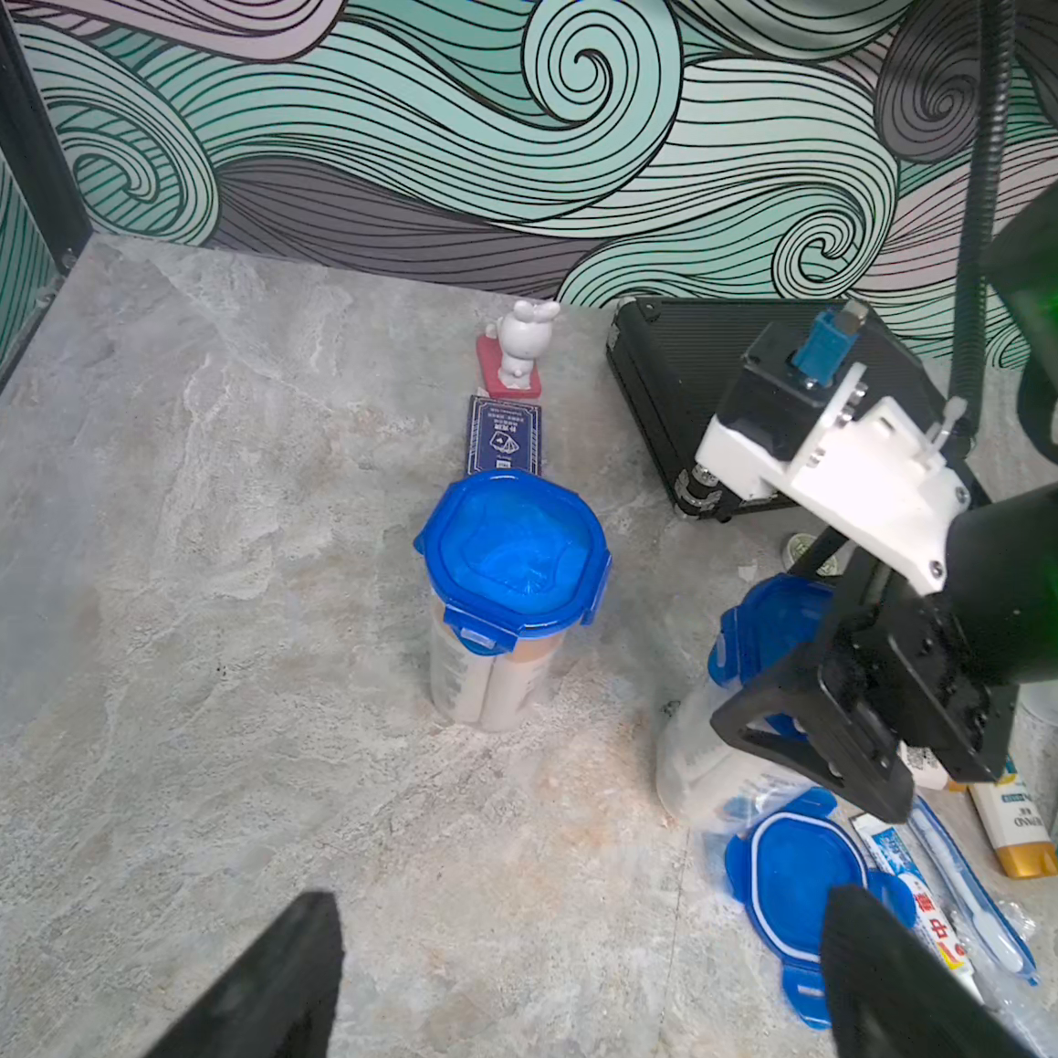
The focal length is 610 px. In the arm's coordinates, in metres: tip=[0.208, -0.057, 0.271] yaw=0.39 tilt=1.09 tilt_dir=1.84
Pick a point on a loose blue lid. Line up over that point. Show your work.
Loose blue lid: at (794, 874)
Going straight down, the gripper lands at: (460, 983)
Offset right in the picture ≈ 0.190 m
Offset up in the picture ≈ 0.050 m
Picture right, in the arm's axes = (cos(yaw), sin(yaw)) = (cos(0.39), sin(0.39)) = (0.925, 0.380)
Picture up, in the arm's axes = (-sin(yaw), cos(yaw)) = (-0.380, 0.925)
Move = offset right × picture right + offset up × picture up = 0.190 × (0.925, 0.380) + 0.050 × (-0.380, 0.925) = (0.157, 0.118) m
Goal = tip + move = (0.208, -0.057) + (0.157, 0.118) = (0.365, 0.061) m
Length of the move = √(0.157² + 0.118²) = 0.196 m
Lined up before moving (within 0.02 m)? 0.196 ≥ 0.02, so no
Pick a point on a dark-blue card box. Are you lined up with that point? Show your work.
Dark-blue card box: at (502, 435)
Going straight down, the gripper lands at: (460, 983)
Offset right in the picture ≈ -0.004 m
Offset up in the picture ≈ 0.337 m
Picture right, in the arm's axes = (cos(yaw), sin(yaw)) = (cos(0.39), sin(0.39)) = (0.925, 0.380)
Picture up, in the arm's axes = (-sin(yaw), cos(yaw)) = (-0.380, 0.925)
Move = offset right × picture right + offset up × picture up = -0.004 × (0.925, 0.380) + 0.337 × (-0.380, 0.925) = (-0.132, 0.310) m
Goal = tip + move = (0.208, -0.057) + (-0.132, 0.310) = (0.076, 0.253) m
Length of the move = √((-0.132)² + 0.310²) = 0.337 m
Lined up (within 0.02 m)? 0.337 ≥ 0.02, so no
